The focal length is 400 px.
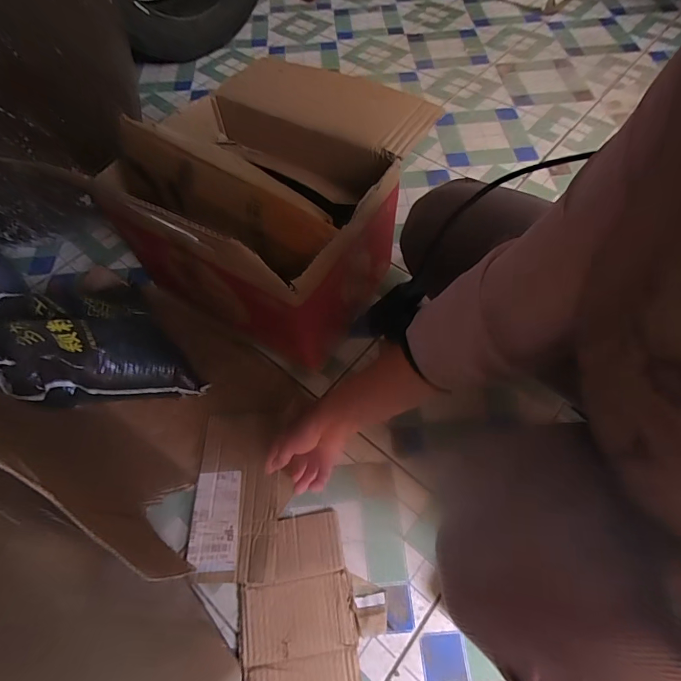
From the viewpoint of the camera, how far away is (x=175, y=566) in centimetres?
36.7

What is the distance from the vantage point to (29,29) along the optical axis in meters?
0.52

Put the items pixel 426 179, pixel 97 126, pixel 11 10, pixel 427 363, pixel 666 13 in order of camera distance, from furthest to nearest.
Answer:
pixel 666 13 > pixel 426 179 > pixel 97 126 > pixel 11 10 > pixel 427 363

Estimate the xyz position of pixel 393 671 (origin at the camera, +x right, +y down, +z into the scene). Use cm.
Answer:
(6.4, 39.4, 47.7)

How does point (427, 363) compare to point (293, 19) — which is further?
point (293, 19)

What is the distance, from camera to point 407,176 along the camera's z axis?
86.1 centimetres

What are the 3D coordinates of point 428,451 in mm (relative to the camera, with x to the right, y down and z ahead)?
(128, 160, 580)

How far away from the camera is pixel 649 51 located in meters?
0.97

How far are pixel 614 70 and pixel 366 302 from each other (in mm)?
899

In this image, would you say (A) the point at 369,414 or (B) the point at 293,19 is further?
(B) the point at 293,19

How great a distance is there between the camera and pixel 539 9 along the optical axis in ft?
3.56

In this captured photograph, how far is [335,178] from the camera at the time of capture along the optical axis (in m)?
0.64

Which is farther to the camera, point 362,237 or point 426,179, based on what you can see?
point 426,179

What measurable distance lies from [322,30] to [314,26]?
1.27 inches

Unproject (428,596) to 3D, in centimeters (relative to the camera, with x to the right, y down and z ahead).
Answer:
(11.3, 32.7, 51.2)

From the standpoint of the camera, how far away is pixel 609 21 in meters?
1.05

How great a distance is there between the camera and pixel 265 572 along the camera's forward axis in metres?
0.52

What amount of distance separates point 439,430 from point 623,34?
3.876 ft

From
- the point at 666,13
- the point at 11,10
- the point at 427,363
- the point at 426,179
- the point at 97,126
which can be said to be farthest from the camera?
the point at 666,13

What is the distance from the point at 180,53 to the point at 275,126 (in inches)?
23.94

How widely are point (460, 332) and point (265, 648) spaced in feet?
1.49

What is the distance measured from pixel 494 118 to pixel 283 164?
571 mm

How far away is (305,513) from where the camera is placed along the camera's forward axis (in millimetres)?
565
